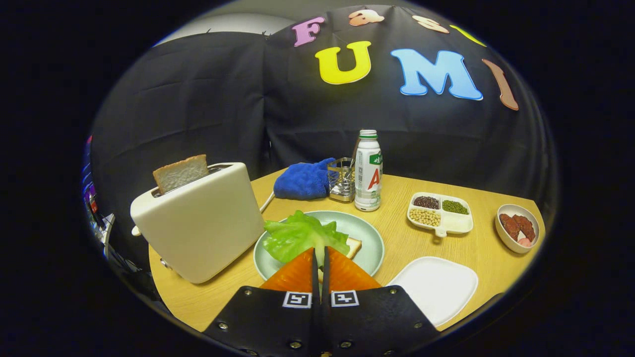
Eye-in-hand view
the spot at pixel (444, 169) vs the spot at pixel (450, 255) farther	The spot at pixel (444, 169)
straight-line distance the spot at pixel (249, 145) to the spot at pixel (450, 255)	1100 mm
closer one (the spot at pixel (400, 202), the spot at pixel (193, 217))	The spot at pixel (193, 217)
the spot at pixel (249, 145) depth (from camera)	933 mm
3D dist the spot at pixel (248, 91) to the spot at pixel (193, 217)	995 mm
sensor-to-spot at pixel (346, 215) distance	308 mm
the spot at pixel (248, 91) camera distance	779 mm
